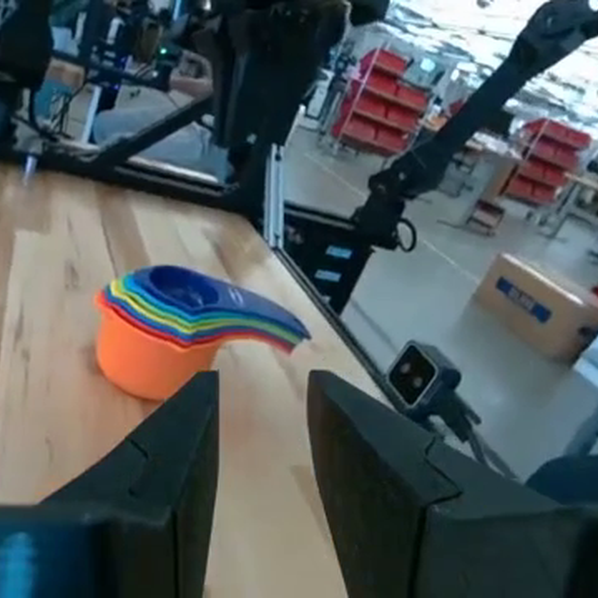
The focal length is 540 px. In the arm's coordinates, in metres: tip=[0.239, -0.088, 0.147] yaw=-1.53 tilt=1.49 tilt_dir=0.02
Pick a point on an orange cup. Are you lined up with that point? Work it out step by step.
Orange cup: at (148, 366)
Spot straight below the gripper: below the picture
Gap right in the picture: about -0.019 m
Gap up in the picture: about 0.202 m
Picture right, in the arm's axes = (cos(yaw), sin(yaw)) = (cos(-1.53), sin(-1.53)) = (0.041, -0.999)
Picture up, in the arm's axes = (-sin(yaw), cos(yaw)) = (0.999, 0.041)
Move = gap right * picture right + gap up * picture up = -0.019 * (0.041, -0.999) + 0.202 * (0.999, 0.041) = (0.201, 0.027) m
New position = tip + move = (0.239, -0.088) + (0.201, 0.027) = (0.440, -0.061) m
Distance to move = sqrt(0.201^2 + 0.027^2) = 0.203 m
Lined up (within 0.02 m)? 0.203 >= 0.02, so no
